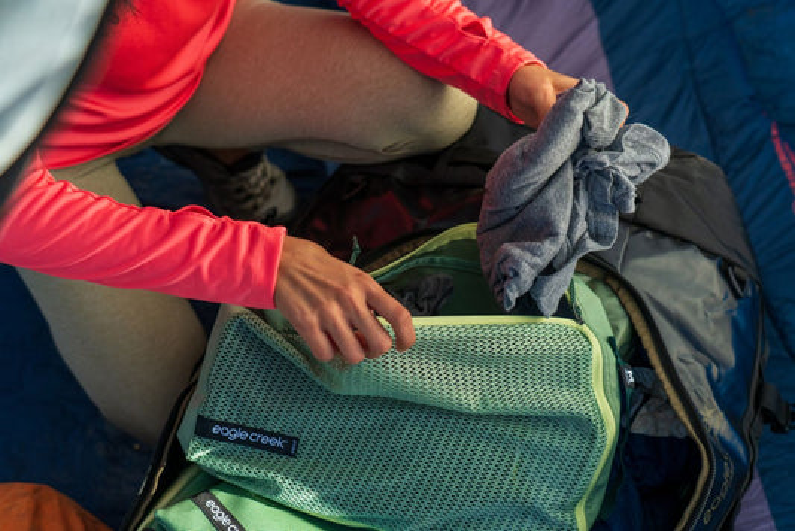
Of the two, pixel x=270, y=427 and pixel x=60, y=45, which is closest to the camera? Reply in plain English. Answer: Looking at pixel x=270, y=427 and pixel x=60, y=45, the camera sits closer to pixel x=60, y=45.
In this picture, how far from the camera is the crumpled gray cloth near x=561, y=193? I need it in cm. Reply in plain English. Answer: The depth of the crumpled gray cloth near x=561, y=193 is 109.7 cm.
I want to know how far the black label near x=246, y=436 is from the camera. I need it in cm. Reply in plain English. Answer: The camera is separated from the black label near x=246, y=436 by 118.8 cm.
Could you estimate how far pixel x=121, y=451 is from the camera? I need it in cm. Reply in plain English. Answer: Along the camera's viewing axis, pixel x=121, y=451 is 144.3 cm out.
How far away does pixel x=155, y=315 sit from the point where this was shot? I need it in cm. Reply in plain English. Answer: The depth of pixel x=155, y=315 is 130.4 cm.
